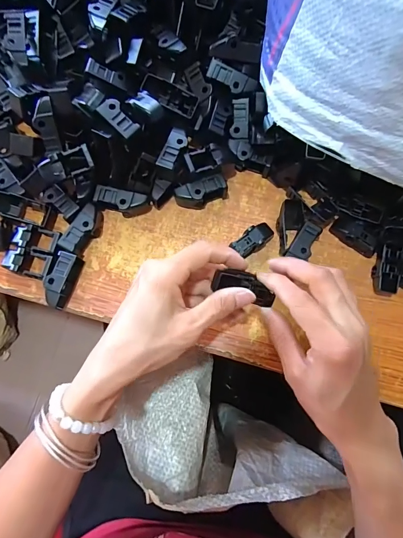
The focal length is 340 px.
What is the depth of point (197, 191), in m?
0.32
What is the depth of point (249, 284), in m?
0.25
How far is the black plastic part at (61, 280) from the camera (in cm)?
30.5
